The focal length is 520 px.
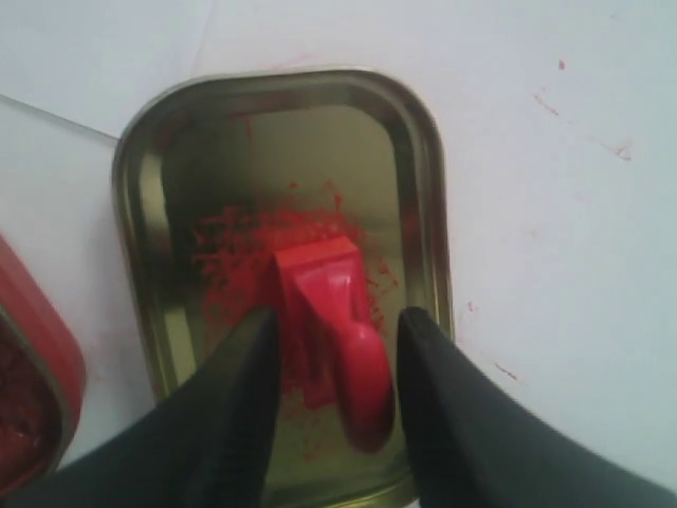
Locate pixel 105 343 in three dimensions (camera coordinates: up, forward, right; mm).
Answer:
(-32, 146, -65)

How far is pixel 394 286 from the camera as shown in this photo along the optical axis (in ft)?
0.502

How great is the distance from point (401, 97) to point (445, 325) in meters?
0.069

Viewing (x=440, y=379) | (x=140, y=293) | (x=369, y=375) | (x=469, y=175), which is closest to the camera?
(x=440, y=379)

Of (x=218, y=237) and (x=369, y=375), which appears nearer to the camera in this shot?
(x=369, y=375)

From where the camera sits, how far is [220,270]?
137mm

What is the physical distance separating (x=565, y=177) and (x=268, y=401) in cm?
12.2

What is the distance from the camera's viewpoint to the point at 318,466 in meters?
0.156

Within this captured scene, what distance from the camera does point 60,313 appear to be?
142 millimetres

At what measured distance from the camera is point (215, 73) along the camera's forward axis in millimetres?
141

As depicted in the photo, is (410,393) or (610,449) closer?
(410,393)

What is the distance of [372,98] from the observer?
142 millimetres

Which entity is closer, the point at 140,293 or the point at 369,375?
the point at 369,375

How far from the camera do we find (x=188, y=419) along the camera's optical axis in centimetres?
8.1

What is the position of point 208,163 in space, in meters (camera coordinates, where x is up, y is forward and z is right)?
(0.017, 0.133, -0.033)

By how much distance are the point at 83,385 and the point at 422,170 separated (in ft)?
0.357

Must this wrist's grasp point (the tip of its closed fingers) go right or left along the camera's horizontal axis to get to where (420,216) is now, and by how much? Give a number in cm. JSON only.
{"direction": "right", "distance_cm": 2.5}

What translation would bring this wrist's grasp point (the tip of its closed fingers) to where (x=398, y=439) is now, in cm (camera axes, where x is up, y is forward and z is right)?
(-3.2, 4.0, 1.9)

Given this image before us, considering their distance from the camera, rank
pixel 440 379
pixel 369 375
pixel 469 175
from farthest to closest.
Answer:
pixel 469 175 → pixel 369 375 → pixel 440 379

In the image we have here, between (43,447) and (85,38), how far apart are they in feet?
0.338

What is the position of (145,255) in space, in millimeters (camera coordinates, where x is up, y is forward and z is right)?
(-7, 134, -49)

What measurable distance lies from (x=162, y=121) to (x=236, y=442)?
0.083 m

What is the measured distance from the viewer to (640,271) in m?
0.179

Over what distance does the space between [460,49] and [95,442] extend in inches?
6.13

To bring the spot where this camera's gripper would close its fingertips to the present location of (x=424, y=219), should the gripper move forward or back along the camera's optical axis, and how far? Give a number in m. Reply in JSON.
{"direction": "forward", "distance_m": 0.032}

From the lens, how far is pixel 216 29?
0.140 meters

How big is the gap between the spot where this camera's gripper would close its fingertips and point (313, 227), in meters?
0.040
